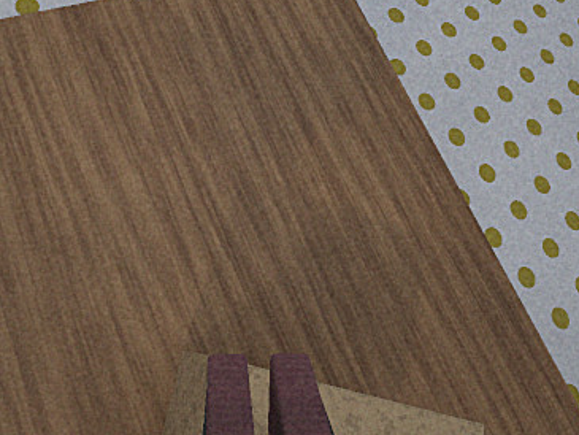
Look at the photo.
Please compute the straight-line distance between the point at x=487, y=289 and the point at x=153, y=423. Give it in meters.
Close to 0.164 meters.

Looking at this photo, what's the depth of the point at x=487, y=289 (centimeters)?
It's about 25.3 centimeters away.

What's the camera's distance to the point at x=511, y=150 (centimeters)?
28.3 centimeters.

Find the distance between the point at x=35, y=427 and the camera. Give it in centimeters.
That's 17.0 centimeters.

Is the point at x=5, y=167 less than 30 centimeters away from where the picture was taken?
Yes

